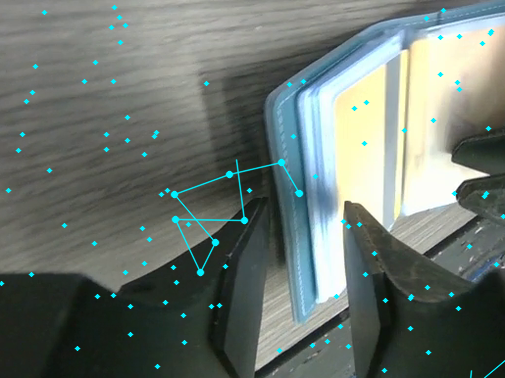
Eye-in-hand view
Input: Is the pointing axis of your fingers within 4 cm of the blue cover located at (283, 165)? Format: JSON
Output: {"value": true}
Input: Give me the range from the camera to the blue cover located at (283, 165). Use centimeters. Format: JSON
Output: {"value_cm": 13.2}
